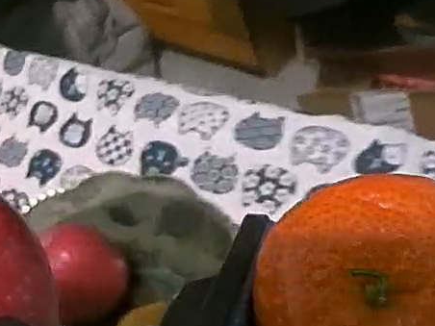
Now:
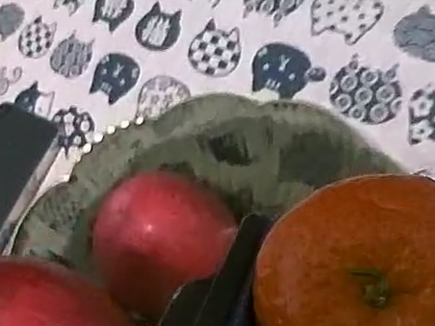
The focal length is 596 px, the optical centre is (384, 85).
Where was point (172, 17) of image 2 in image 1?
[86, 123]
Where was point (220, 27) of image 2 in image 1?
[119, 130]
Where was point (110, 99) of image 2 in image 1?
[40, 182]
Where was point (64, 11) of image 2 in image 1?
[6, 117]
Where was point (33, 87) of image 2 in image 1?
out of view
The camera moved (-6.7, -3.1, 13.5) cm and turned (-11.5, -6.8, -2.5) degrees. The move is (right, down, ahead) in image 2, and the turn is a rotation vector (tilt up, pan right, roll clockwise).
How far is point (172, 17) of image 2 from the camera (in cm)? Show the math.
Match in image 1: (86, 123)
Lens distortion: too large to triangulate
Estimated depth ≈ 38.2 cm
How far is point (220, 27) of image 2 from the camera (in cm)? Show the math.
Match in image 1: (119, 130)
Lens distortion: too large to triangulate
Estimated depth ≈ 36.6 cm
